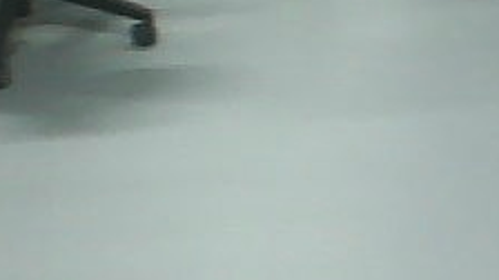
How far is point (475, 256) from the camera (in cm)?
168.3
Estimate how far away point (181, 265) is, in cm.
169.7
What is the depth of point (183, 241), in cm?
177.1
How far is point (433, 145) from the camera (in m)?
2.028
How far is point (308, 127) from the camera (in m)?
2.143
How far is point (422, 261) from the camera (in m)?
1.699
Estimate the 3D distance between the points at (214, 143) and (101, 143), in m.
0.217
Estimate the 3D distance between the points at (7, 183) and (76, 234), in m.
0.231
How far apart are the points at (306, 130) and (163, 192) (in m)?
0.370
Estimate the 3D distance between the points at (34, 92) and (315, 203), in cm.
73.4
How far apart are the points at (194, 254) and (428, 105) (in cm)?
62.8
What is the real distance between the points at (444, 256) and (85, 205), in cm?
59.7
